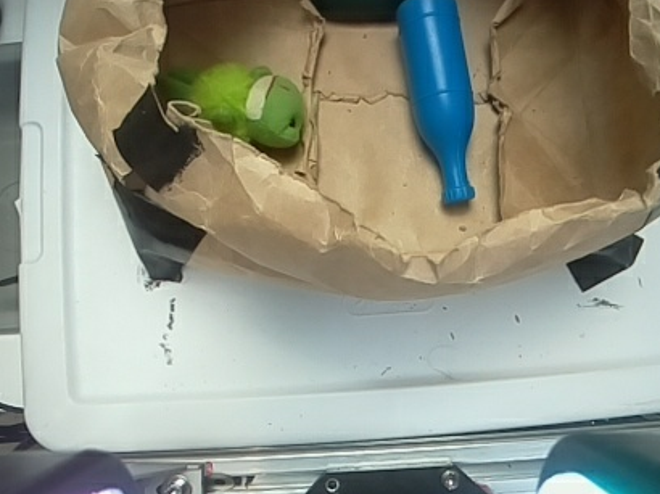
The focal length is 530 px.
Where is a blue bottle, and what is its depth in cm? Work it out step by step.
Pixel: (430, 16)
Opposite edges: (412, 102), (470, 93)
Span in pixels = sqrt((470 - 412)^2 + (102 - 93)^2) = 59 px
True span: about 3.1 cm
Depth = focal length * true span / span in pixels = 530 * 3.1 / 59 = 27.8 cm
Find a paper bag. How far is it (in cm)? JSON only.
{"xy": [598, 132], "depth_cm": 29.2}
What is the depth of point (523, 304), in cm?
29.0
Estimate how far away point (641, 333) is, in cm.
28.8
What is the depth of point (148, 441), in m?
0.29
